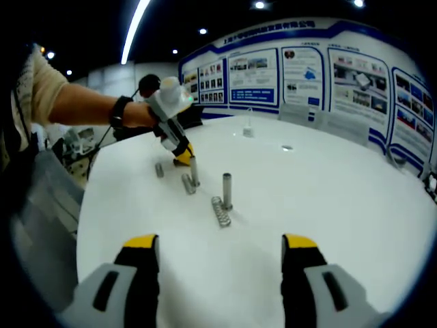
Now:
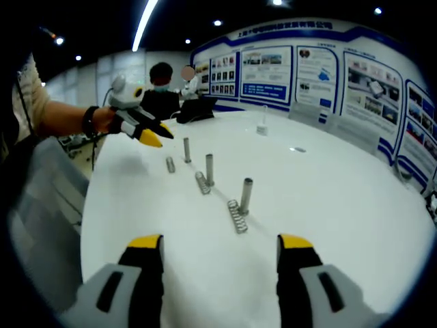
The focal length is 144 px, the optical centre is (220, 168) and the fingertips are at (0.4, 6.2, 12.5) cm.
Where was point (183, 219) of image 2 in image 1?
[171, 218]
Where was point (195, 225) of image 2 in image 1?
[182, 223]
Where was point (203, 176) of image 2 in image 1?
[189, 177]
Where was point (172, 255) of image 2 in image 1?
[167, 255]
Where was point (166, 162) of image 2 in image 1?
[155, 168]
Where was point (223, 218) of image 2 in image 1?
[208, 215]
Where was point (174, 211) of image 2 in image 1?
[163, 212]
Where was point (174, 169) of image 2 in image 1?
[162, 174]
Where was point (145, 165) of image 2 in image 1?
[136, 172]
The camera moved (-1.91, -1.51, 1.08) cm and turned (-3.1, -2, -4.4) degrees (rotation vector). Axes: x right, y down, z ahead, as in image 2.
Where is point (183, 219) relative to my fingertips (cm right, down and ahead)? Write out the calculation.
Same point in image 1: (171, 218)
Lens distortion: too large to triangulate
Depth by eye ~ 18.8 cm
Right of the camera ~ -5.3 cm
Down from the camera ~ 7.0 cm
From the fingertips = (right, down, depth) - fingertips = (-5.3, 7.0, 18.8) - (0.4, 6.2, 12.5) = (-5.7, 0.8, 6.3) cm
Is that point where the fingertips would close? no
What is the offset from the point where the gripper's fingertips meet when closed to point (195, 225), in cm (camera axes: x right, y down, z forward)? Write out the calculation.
Same point in image 1: (182, 223)
Lens distortion: small
Without the rotation = (182, 223) rotated by (3.1, 2, 4.4) degrees = (184, 211)
Disparity in y = 211 - 225 = -14 px
Pixels from centre = 211 - 168 = 43 px
Depth = (focal length * move down - pixels from centre * move ahead) / disparity = (144 * (-1.51) - 43 * 1.08) / (-14) = (-217.44 - 46.44) / (-14) = -263.88 / (-14) = 18.8 cm
Right of the camera ~ -3.5 cm
Down from the camera ~ 8.0 cm
From the fingertips = (right, down, depth) - fingertips = (-3.5, 8.0, 18.8) - (0.4, 6.2, 12.5) = (-3.9, 1.8, 6.3) cm
Is that point where the fingertips would close? no
